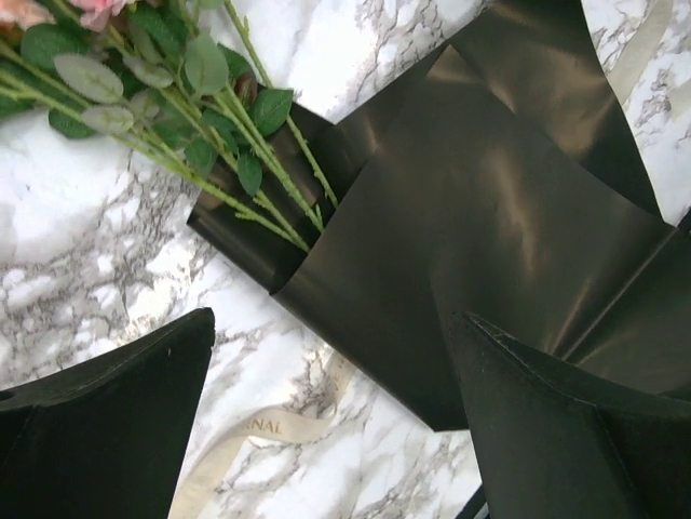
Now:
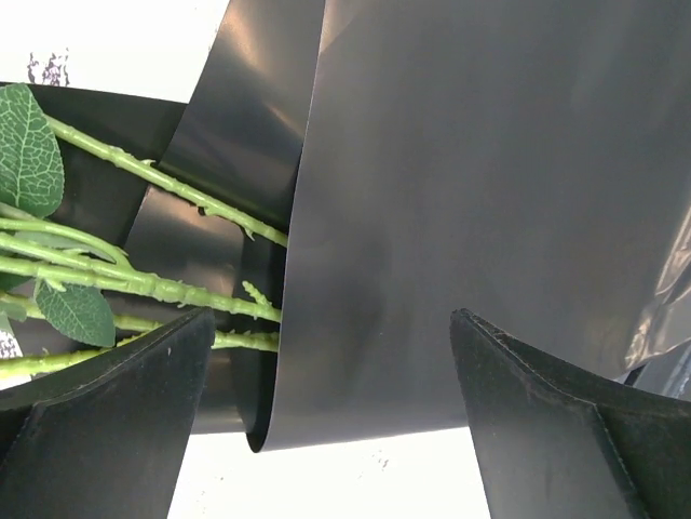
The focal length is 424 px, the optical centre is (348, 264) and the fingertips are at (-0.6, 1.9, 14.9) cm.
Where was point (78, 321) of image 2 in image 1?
[247, 179]
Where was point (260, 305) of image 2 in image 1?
[318, 219]
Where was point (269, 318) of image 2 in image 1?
[318, 228]
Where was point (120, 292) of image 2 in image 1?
[272, 174]
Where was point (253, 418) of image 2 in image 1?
[279, 283]
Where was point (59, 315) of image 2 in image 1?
[243, 172]
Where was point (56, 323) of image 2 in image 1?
[239, 175]
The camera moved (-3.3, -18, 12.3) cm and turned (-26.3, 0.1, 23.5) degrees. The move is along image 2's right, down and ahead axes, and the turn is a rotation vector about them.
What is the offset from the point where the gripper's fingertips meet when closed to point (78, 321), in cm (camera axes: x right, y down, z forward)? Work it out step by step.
Match in image 1: (247, 179)
Lens distortion: small
Without the rotation = (247, 179) rotated by (26.3, -0.1, -23.5) degrees = (150, 8)
Shift in y = 8 - 321 = -313 px
Pixels from centre = 8 - 264 = -256 px
Depth = (focal length * move down - pixels from centre * move ahead) / shift = (424 * (-18) - (-256) * 12.3) / (-313) = (-7632 - (-3148.8)) / (-313) = -4483.2 / (-313) = 14.3 cm
Right of the camera = (x - centre x) * depth / focal length = (78 - 348) * 14.3 / 424 = -9.1 cm
Down from the camera = (y - centre y) * depth / focal length = (321 - 264) * 14.3 / 424 = 1.9 cm
From the fingertips = (right, down, depth) - fingertips = (-9.1, 1.9, 14.3) - (-0.6, 1.9, 14.9) = (-8.5, 0.0, -0.6) cm
Would the fingertips close on that exact spot? no
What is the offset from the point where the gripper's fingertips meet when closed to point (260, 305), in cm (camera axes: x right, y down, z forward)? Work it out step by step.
Match in image 1: (318, 219)
Lens distortion: small
Without the rotation = (318, 219) rotated by (26.3, -0.1, -23.5) degrees = (250, 22)
Shift in y = 22 - 305 = -283 px
Pixels from centre = 22 - 264 = -242 px
Depth = (focal length * move down - pixels from centre * move ahead) / shift = (424 * (-18) - (-242) * 12.3) / (-283) = (-7632 - (-2976.6)) / (-283) = -4655.4 / (-283) = 16.5 cm
Right of the camera = (x - centre x) * depth / focal length = (260 - 348) * 16.5 / 424 = -3.4 cm
Down from the camera = (y - centre y) * depth / focal length = (305 - 264) * 16.5 / 424 = 1.6 cm
From the fingertips = (right, down, depth) - fingertips = (-3.4, 1.6, 16.5) - (-0.6, 1.9, 14.9) = (-2.8, -0.3, 1.6) cm
Would the fingertips close on that exact spot? maybe
